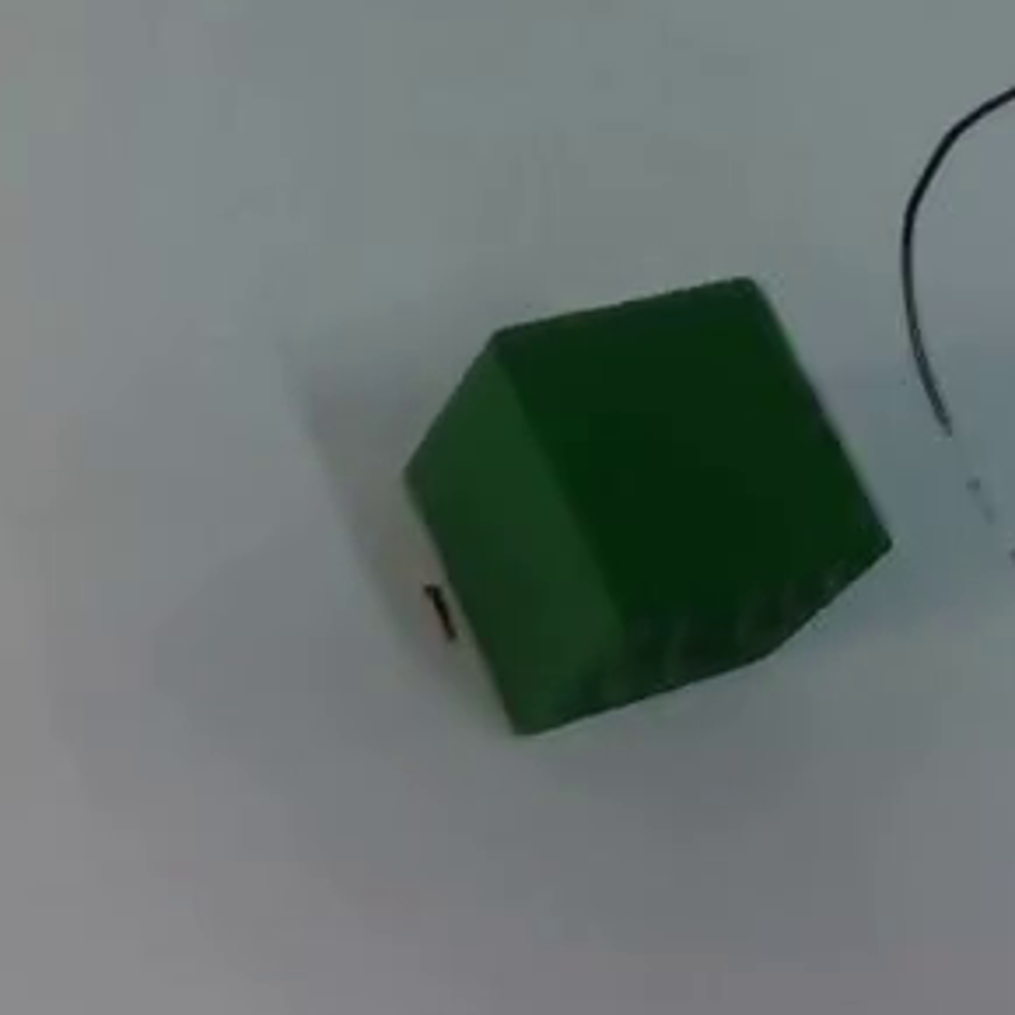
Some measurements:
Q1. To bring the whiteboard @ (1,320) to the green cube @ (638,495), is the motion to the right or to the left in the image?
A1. right

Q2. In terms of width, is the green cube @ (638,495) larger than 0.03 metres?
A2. yes

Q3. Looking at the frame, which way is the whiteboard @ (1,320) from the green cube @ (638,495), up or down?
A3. up

